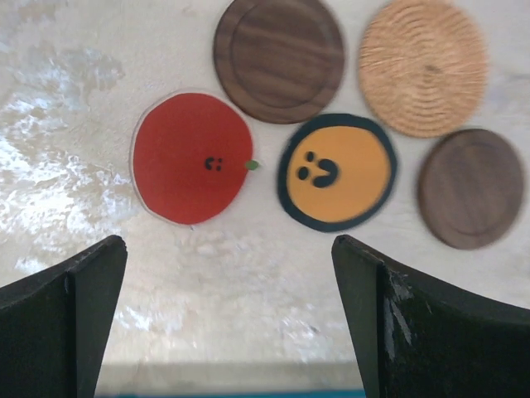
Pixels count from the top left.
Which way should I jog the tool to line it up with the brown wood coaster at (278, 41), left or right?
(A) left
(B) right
(B)

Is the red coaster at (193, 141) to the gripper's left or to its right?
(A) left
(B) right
(A)

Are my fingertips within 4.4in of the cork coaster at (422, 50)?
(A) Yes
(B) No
(B)

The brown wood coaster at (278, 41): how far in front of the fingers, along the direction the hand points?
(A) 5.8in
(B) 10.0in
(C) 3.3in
(A)

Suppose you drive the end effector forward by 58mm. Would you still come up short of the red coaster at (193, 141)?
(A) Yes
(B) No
(A)

